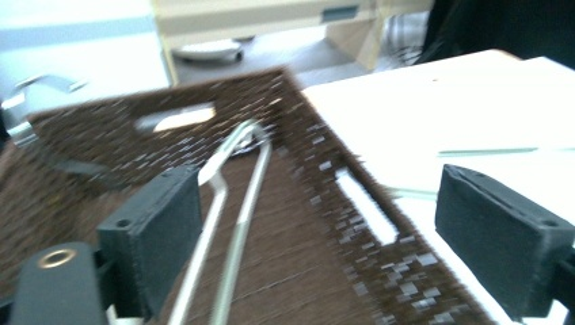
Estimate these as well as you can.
Operator: Distance from camera to the surface at (491, 237): does it exceed 2 inches? Answer yes or no.
Robot: yes
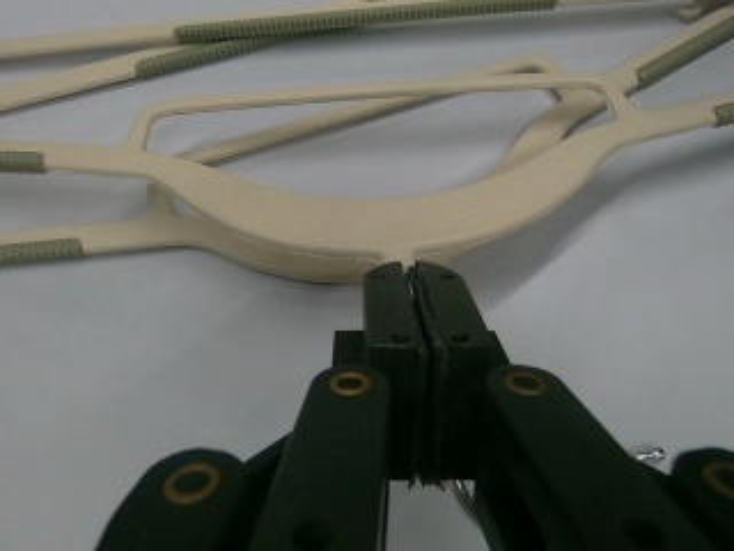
Operator: Distance from camera to the surface at (379, 361): does it exceed 2 inches? Answer yes or no.
Robot: yes
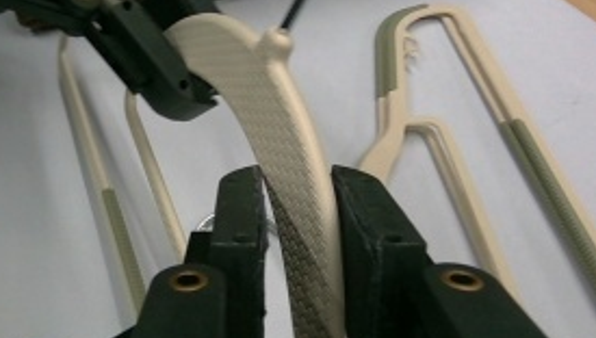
Operator: Distance from camera to the surface at (328, 213): does it exceed 2 inches? Answer yes or no.
Robot: yes
